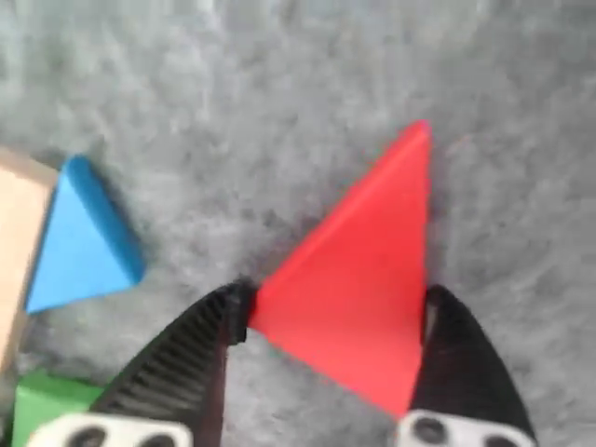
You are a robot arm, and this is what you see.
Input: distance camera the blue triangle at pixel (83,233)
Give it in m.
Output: 0.101 meters
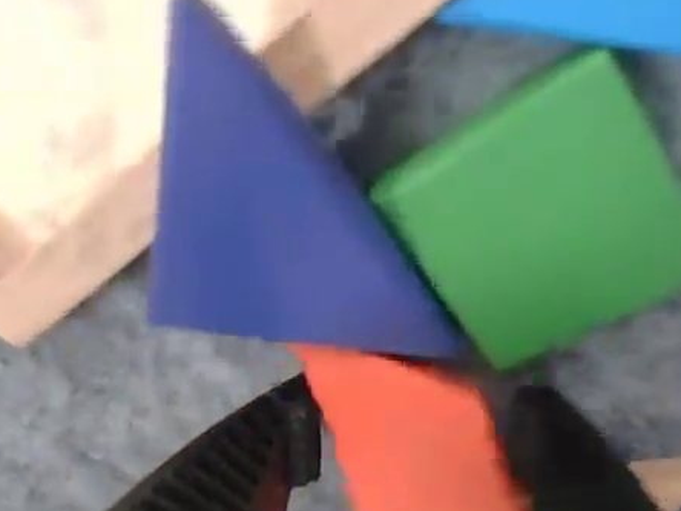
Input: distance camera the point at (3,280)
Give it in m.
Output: 0.106 meters
